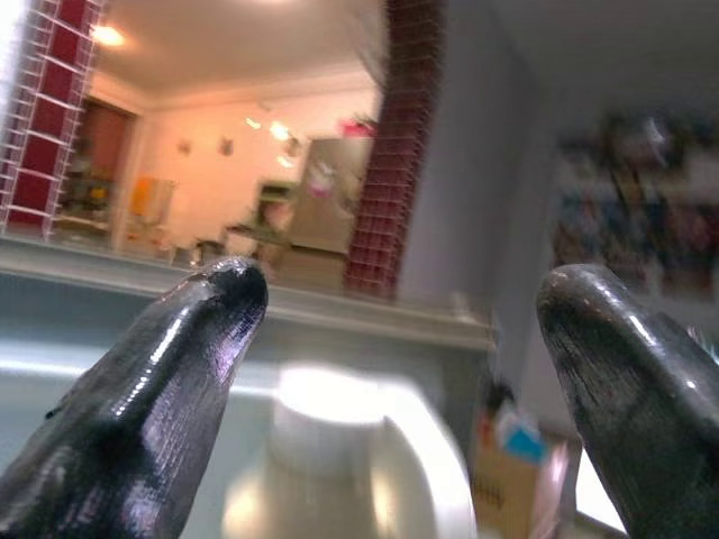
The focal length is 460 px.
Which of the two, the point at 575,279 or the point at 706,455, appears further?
the point at 575,279

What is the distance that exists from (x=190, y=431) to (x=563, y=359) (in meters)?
0.069

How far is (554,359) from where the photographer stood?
0.094m

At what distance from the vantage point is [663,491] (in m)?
0.065

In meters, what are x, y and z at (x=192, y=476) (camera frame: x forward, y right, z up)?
(0.073, -0.027, -0.035)

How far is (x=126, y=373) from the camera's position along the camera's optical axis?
61 millimetres

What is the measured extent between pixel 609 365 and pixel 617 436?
11 millimetres

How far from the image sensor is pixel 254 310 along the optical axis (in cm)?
9.1

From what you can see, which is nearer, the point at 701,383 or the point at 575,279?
the point at 701,383

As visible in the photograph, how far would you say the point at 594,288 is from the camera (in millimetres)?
82

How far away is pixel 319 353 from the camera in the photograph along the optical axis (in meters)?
0.161

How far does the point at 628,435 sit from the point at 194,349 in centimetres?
6.9

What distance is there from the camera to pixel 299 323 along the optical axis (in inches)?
6.27

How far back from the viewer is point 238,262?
9.3 centimetres

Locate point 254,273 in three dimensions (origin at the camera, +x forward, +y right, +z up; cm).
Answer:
(9.3, -2.2, -0.3)

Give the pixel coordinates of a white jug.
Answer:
(338, 460)
